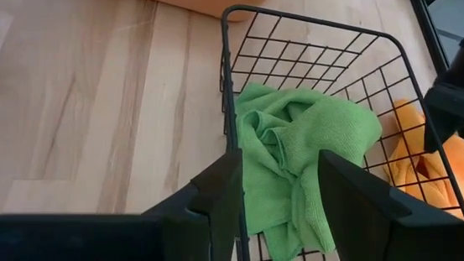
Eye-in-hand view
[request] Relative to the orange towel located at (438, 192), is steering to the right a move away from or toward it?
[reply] toward
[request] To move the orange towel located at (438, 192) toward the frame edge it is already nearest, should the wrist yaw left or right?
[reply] left
